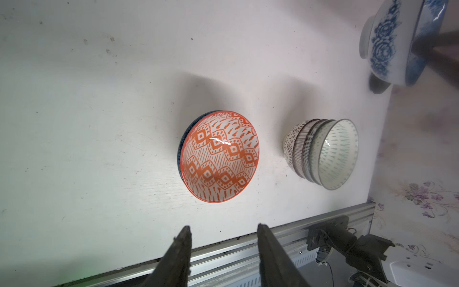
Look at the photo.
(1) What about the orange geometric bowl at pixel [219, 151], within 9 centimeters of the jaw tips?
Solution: No.
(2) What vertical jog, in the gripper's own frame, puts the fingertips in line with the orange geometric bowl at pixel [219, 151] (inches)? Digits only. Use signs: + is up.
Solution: -2
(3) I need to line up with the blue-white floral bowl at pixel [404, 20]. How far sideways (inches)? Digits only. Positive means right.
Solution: 7
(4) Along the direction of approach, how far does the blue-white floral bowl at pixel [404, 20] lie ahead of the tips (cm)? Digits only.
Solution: 13
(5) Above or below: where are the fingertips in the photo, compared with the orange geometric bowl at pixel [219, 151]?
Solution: Below.
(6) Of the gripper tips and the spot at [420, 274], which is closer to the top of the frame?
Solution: The gripper tips.
